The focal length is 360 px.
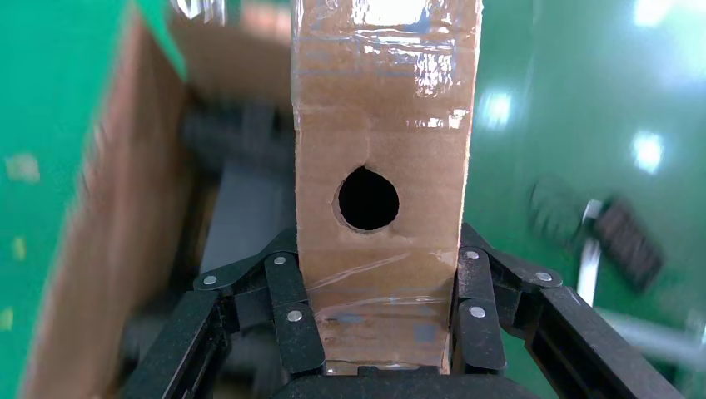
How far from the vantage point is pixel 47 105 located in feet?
1.431

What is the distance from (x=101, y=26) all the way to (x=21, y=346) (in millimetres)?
401

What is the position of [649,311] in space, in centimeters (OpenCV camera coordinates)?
(48.7, 17.9, 59.5)

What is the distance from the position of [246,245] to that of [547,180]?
18.06 inches

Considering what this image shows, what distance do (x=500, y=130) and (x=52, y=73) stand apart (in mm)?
600

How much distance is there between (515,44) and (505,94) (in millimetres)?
79

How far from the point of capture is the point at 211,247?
1.556 feet

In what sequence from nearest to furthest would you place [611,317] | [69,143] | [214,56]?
1. [214,56]
2. [69,143]
3. [611,317]

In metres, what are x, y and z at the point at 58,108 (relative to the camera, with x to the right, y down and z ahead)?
(-0.362, -0.116, 0.439)

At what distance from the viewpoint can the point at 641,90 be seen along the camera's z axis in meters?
0.595

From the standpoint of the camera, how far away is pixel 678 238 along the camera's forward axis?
0.607 metres

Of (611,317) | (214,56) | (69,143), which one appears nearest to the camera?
(214,56)

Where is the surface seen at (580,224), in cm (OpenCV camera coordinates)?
(35.7, 3.2, 57.1)

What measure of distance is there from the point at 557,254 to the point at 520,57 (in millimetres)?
310

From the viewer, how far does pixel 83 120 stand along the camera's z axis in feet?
1.457

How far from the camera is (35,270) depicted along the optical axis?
433mm

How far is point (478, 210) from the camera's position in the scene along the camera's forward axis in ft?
1.778

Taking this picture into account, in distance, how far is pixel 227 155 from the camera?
1.362ft

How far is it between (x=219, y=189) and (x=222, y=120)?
0.109 metres

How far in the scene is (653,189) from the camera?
1.963 ft

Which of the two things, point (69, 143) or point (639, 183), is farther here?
point (639, 183)

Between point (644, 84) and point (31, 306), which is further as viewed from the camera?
point (644, 84)

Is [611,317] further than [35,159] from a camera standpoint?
Yes
